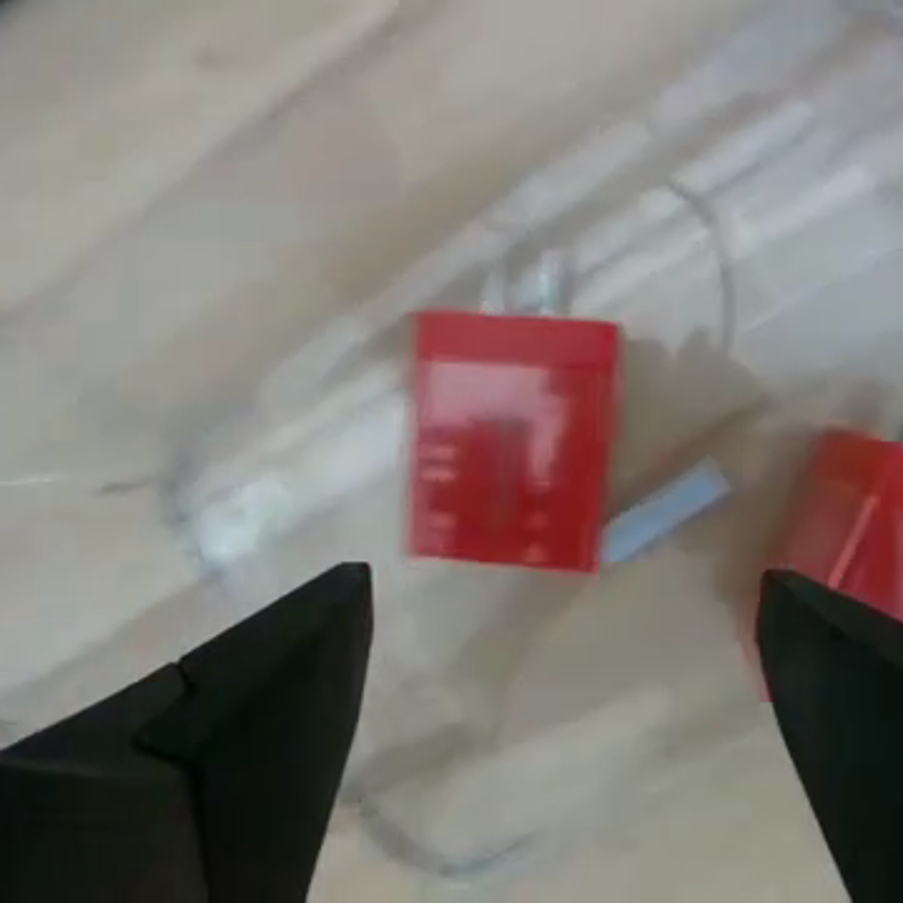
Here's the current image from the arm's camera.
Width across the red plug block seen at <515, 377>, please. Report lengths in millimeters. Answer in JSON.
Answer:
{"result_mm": 43}
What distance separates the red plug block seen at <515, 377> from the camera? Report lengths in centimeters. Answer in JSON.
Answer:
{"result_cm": 17.5}
